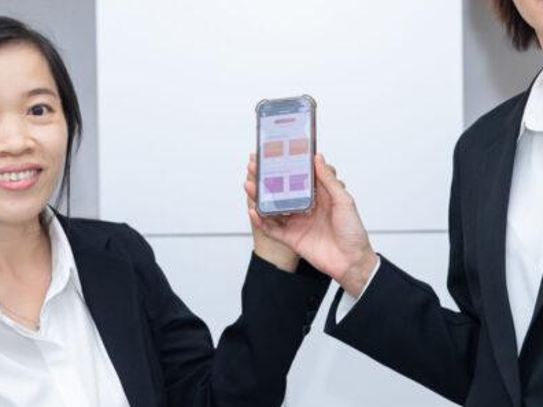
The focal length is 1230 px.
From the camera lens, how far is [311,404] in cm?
260

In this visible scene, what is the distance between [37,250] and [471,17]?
160 centimetres

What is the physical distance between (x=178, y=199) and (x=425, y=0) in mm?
657

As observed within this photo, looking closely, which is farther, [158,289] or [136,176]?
[136,176]

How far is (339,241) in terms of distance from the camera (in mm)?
1598

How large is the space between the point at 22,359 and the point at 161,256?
3.33 ft

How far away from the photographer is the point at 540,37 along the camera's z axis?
4.97 feet

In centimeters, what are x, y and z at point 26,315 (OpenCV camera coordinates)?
(-32, 14, 162)

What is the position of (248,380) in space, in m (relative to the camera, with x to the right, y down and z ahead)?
(-0.03, 0.23, 1.64)

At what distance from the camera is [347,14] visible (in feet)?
8.31

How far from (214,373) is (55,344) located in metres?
0.22

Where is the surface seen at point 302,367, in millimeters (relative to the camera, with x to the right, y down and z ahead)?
(65, 342, 2602)

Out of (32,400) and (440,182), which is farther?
(440,182)

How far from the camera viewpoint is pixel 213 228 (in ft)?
8.45

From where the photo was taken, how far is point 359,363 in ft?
8.52

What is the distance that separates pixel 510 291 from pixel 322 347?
1.17m

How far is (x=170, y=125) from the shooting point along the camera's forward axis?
101 inches

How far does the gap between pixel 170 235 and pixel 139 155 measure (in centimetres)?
18

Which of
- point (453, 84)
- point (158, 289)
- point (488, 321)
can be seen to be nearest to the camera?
point (488, 321)

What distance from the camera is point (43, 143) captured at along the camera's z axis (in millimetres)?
1581

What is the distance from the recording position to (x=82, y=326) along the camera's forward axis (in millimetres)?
1636

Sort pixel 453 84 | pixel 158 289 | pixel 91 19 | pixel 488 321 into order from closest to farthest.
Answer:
pixel 488 321, pixel 158 289, pixel 453 84, pixel 91 19
